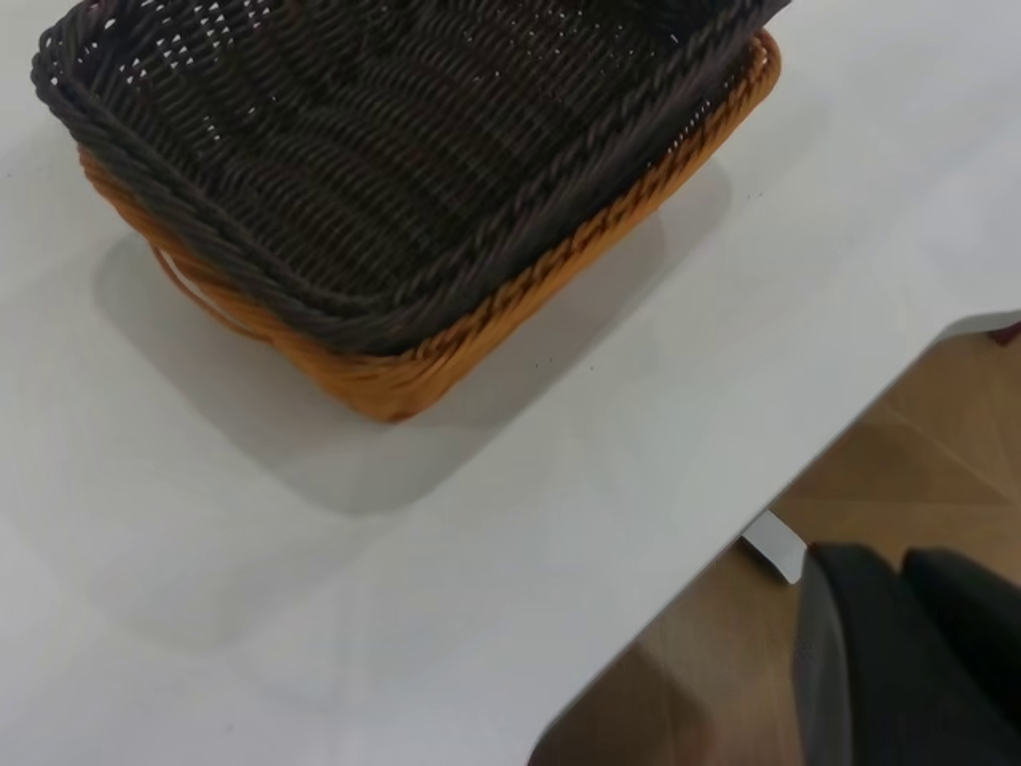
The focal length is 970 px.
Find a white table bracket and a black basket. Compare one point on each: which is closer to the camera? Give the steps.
White table bracket: at (777, 546), depth ~ 137.5 cm
Black basket: at (385, 146), depth ~ 51.0 cm
Comparison: 51.0 < 137.5
Answer: black basket
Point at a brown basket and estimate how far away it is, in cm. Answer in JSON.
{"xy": [431, 359], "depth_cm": 38.0}
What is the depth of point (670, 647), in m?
1.314
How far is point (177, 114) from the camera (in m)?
0.469
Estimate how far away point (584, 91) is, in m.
0.533
